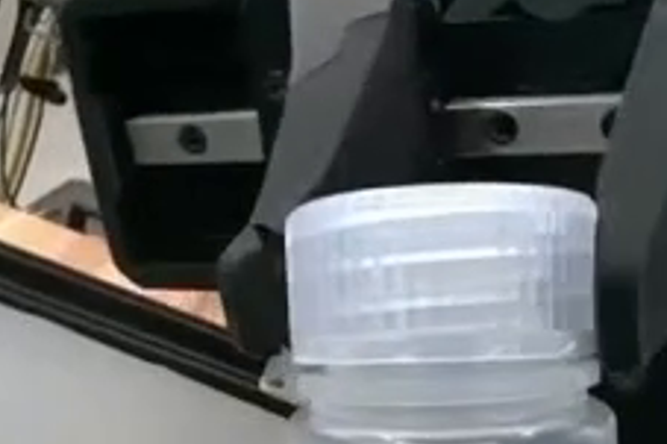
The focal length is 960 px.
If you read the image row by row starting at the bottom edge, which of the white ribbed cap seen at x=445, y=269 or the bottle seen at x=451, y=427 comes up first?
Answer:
The bottle
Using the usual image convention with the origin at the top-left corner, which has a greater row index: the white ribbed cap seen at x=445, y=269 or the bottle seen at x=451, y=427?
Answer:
The bottle
